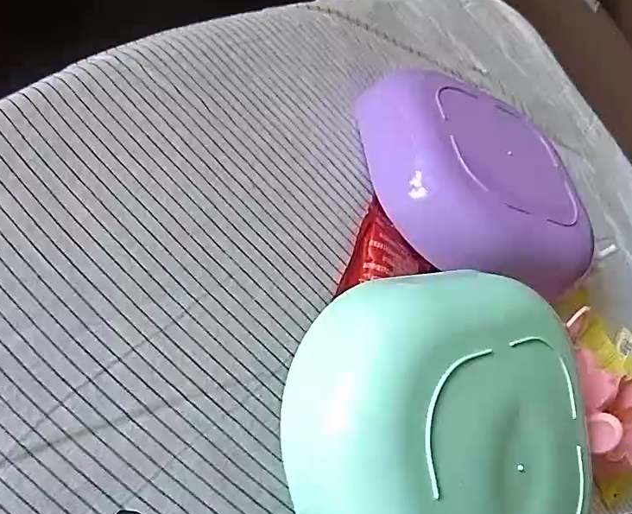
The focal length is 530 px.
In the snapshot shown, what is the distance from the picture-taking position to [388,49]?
280 mm

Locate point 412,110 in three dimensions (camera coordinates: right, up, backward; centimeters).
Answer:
(3.9, 6.3, -21.8)

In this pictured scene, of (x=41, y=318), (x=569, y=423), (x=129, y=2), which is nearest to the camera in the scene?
(x=41, y=318)

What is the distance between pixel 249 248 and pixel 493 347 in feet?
0.263

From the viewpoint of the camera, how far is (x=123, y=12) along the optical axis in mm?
731

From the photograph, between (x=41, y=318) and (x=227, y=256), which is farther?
(x=227, y=256)

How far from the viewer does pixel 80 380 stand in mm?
120

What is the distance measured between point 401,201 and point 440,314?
74 millimetres

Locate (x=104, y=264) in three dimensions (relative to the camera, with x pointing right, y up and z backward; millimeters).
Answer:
(-57, 0, -138)

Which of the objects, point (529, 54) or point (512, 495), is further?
point (529, 54)

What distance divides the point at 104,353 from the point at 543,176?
0.676ft

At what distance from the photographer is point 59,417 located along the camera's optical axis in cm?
11.3

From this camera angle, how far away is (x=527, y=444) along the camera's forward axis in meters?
0.147

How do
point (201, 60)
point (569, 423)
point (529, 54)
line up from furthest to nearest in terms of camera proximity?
point (529, 54) > point (201, 60) > point (569, 423)

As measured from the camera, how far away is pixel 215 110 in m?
0.187

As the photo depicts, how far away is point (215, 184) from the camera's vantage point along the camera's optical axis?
172 mm

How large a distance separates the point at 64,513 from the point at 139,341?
48 millimetres

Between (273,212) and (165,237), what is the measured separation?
0.136 ft

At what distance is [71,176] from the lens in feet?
0.470

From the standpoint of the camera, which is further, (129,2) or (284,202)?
(129,2)

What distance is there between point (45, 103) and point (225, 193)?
0.067 m

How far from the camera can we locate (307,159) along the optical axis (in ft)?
0.665

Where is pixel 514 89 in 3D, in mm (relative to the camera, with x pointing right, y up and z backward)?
(139, 128, -362)
